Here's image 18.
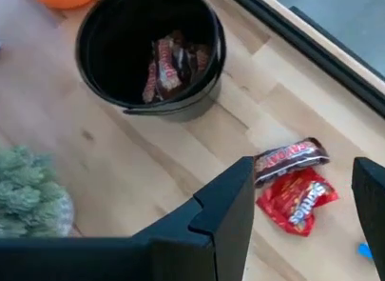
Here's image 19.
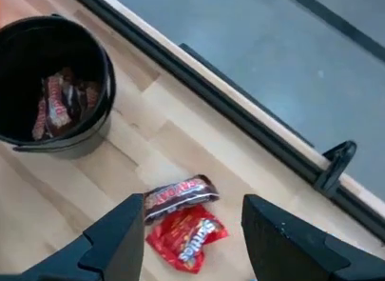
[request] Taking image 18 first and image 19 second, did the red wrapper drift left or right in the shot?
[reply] left
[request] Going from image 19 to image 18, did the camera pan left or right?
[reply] left
